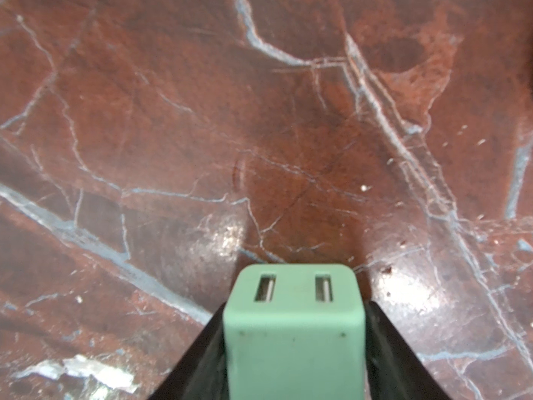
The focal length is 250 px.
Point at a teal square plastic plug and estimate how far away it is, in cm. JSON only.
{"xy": [294, 317], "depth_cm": 7.0}
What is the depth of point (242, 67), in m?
0.075
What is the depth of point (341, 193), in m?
0.084
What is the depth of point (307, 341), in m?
0.070
